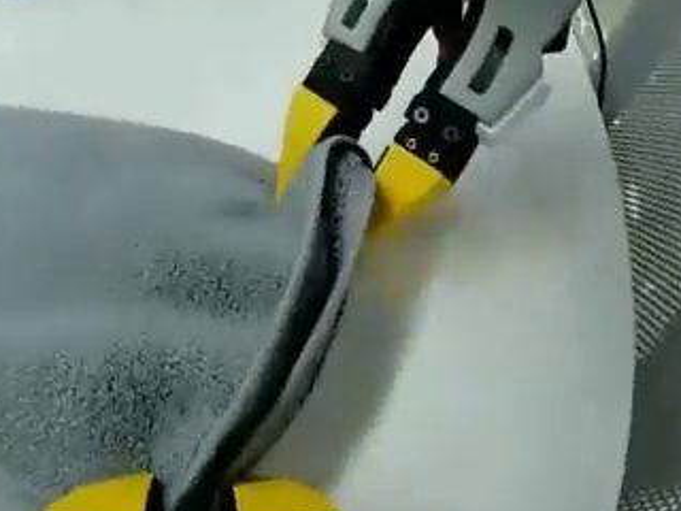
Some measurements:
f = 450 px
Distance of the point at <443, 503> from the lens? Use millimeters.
roughly 117 mm
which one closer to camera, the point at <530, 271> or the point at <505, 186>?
the point at <530, 271>
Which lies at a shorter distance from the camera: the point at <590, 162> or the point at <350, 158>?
the point at <350, 158>
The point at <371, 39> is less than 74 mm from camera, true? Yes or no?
no
